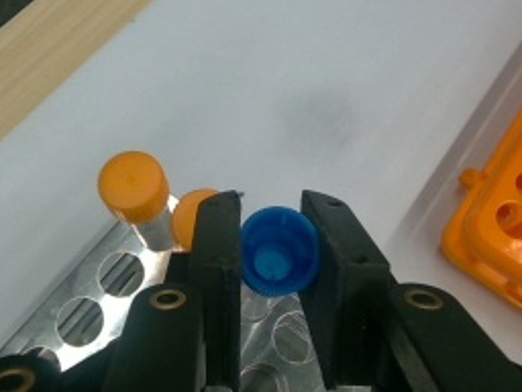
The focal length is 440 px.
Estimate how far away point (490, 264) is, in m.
0.214
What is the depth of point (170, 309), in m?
0.069
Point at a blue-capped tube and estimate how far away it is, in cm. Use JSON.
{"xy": [280, 254], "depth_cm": 9.4}
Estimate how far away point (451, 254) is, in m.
0.238
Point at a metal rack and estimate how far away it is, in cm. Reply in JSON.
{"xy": [100, 297], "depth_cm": 17.5}
